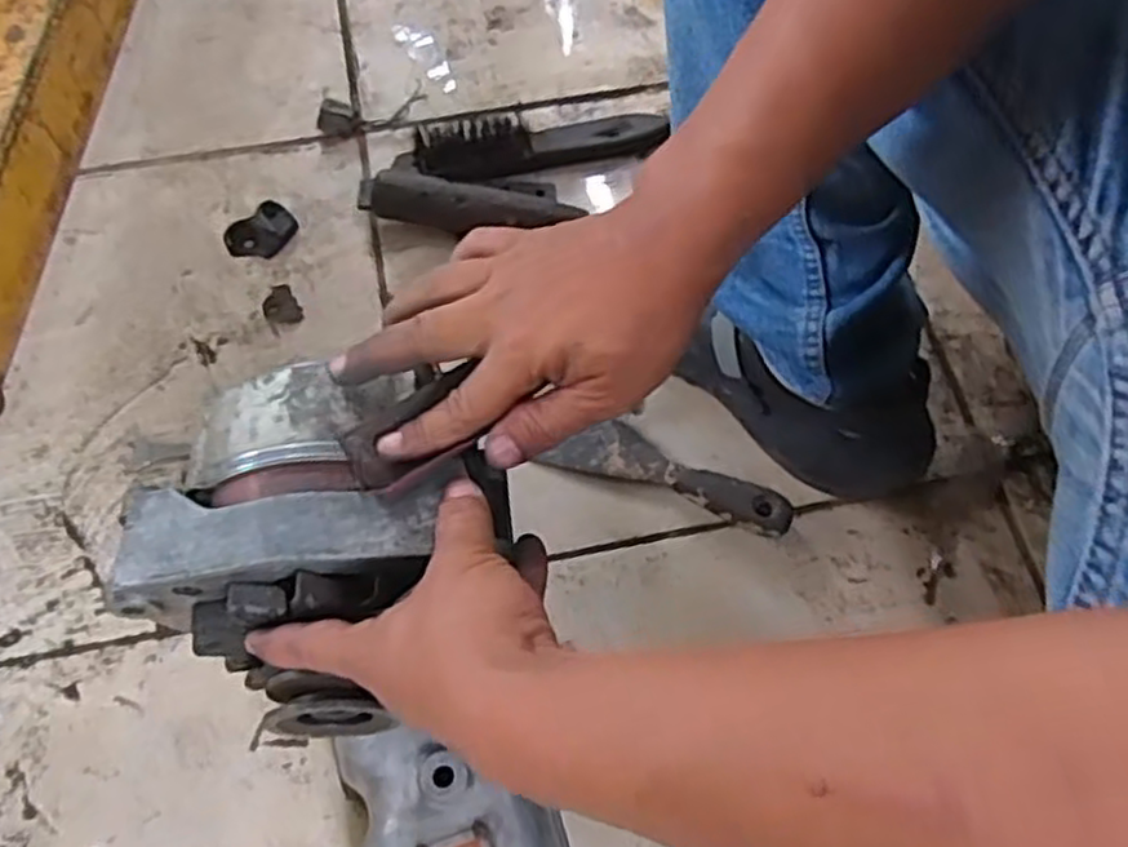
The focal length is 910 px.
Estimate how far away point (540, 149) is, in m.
0.74
